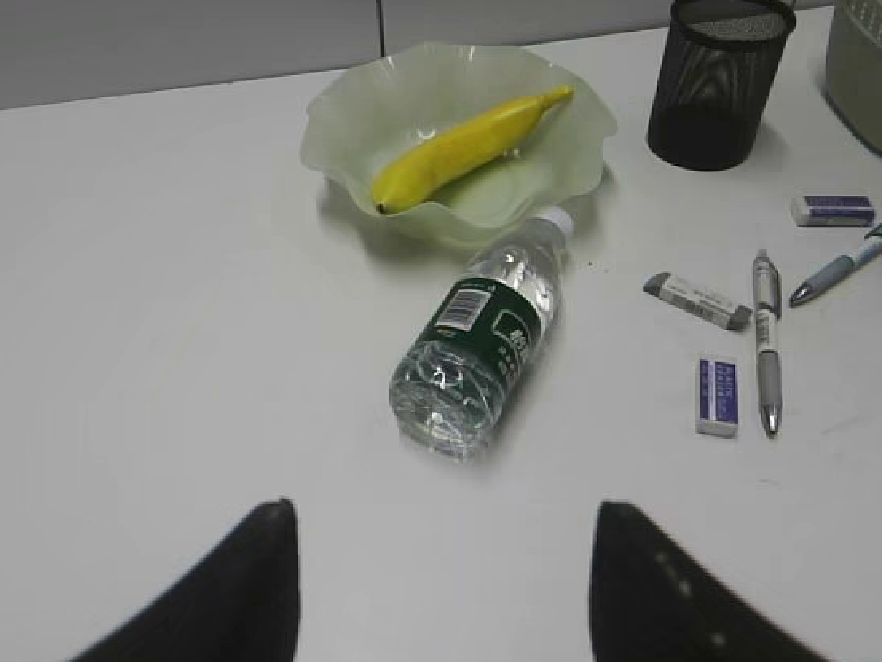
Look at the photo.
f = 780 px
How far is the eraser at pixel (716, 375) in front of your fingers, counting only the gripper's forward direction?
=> around 11.9 in
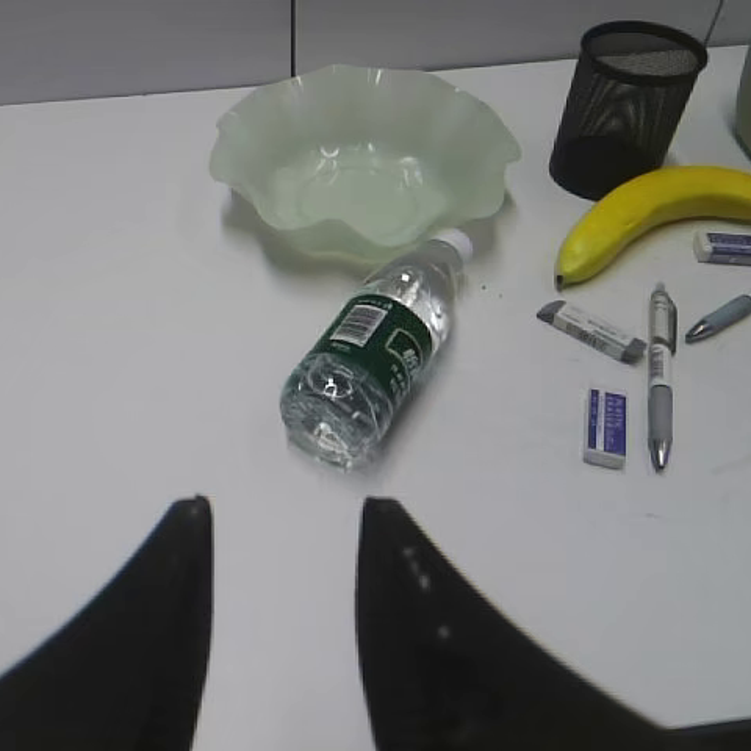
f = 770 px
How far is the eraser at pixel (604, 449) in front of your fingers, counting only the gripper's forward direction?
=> around 10.5 in
